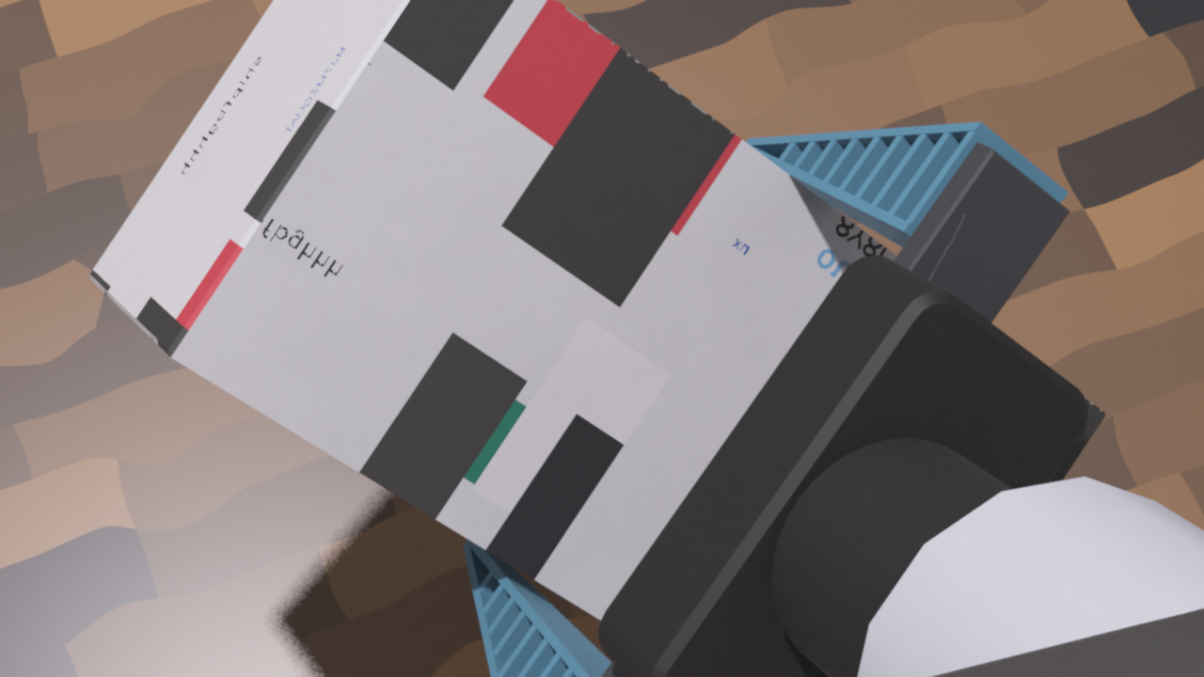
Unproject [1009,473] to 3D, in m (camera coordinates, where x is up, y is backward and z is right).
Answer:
(-0.022, -0.438, 0.066)

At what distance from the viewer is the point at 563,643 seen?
47.2 cm

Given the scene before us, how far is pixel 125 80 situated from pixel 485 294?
0.24m

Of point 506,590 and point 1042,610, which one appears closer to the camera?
point 1042,610

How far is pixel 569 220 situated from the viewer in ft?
1.59

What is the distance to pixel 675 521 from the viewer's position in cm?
44.1

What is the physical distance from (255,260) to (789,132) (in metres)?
0.25

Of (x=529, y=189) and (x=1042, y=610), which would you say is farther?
(x=529, y=189)

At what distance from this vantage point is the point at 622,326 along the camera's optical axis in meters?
0.50

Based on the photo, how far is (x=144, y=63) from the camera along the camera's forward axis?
0.70 metres

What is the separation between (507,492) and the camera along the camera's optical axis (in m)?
0.49

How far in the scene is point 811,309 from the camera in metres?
0.51

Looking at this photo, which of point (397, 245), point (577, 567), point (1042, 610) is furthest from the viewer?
point (577, 567)

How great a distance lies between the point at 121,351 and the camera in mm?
667

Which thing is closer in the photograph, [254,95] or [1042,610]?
[1042,610]

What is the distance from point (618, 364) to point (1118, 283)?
21.5 centimetres

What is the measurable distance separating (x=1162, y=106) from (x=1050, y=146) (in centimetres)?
3.1

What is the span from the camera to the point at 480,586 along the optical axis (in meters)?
0.51

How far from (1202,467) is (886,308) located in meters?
0.25

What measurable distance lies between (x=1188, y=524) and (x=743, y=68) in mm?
334

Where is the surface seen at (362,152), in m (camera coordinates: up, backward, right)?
(0.032, -0.467, -0.041)

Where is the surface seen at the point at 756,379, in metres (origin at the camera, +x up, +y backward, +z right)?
(-0.008, -0.510, 0.029)

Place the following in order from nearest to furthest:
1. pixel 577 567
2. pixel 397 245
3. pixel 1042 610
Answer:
1. pixel 1042 610
2. pixel 397 245
3. pixel 577 567
